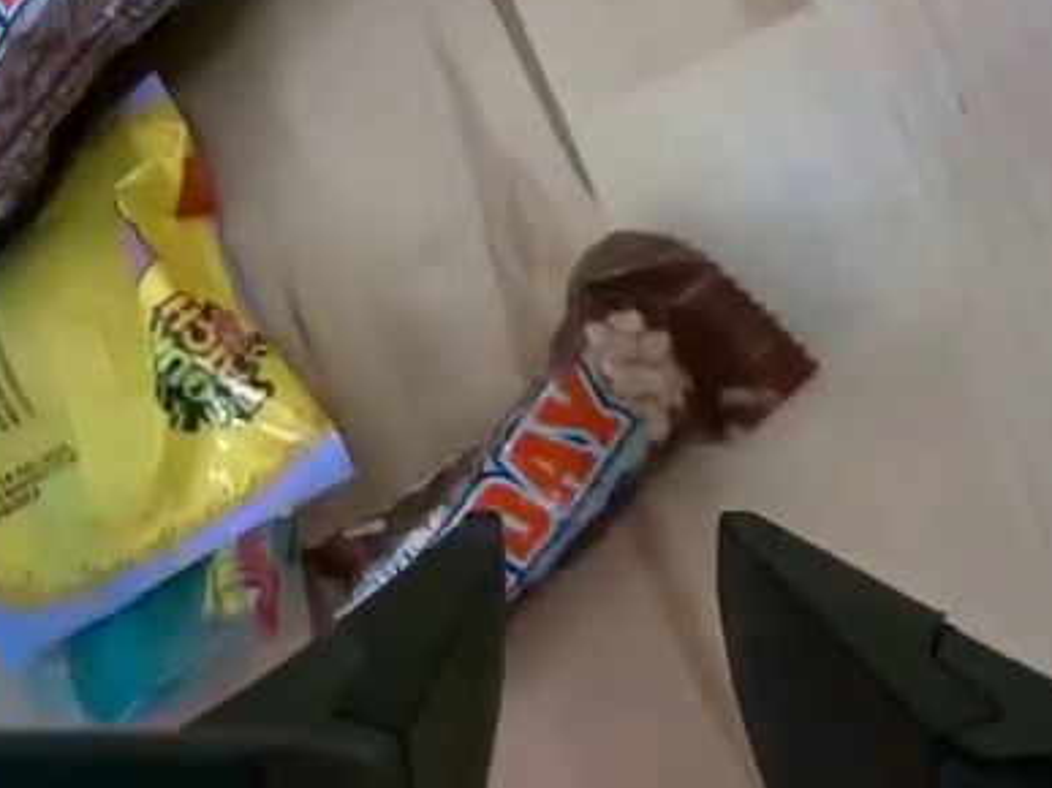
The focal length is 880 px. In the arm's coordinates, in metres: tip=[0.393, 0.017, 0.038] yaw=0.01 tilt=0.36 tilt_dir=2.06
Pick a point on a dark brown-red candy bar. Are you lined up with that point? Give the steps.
Dark brown-red candy bar: at (675, 362)
Spot straight below the gripper: (628, 518)
Error right in the picture ≈ 0.007 m
Error up in the picture ≈ 0.023 m
Picture right, in the arm's axes = (cos(yaw), sin(yaw)) = (cos(0.01), sin(0.01)) = (1.000, 0.010)
Picture up, in the arm's axes = (-sin(yaw), cos(yaw)) = (-0.010, 1.000)
Move = error right * picture right + error up * picture up = 0.007 * (1.000, 0.010) + 0.023 * (-0.010, 1.000) = (0.007, 0.023) m
Target = tip + move = (0.393, 0.017) + (0.007, 0.023) = (0.400, 0.040) m
Length of the move = sqrt(0.007^2 + 0.023^2) = 0.024 m
Lined up (within 0.02 m)? 0.024 >= 0.02, so no
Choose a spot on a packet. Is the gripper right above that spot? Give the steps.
Packet: at (120, 430)
Spot straight below the gripper: (628, 518)
Error right in the picture ≈ -0.084 m
Error up in the picture ≈ 0.012 m
Picture right, in the arm's axes = (cos(yaw), sin(yaw)) = (cos(0.01), sin(0.01)) = (1.000, 0.010)
Picture up, in the arm's axes = (-sin(yaw), cos(yaw)) = (-0.010, 1.000)
Move = error right * picture right + error up * picture up = -0.084 * (1.000, 0.010) + 0.012 * (-0.010, 1.000) = (-0.084, 0.011) m
Target = tip + move = (0.393, 0.017) + (-0.084, 0.011) = (0.309, 0.028) m
Length of the move = sqrt((-0.084)^2 + 0.011^2) = 0.085 m
Lined up (within 0.02 m)? 0.085 >= 0.02, so no
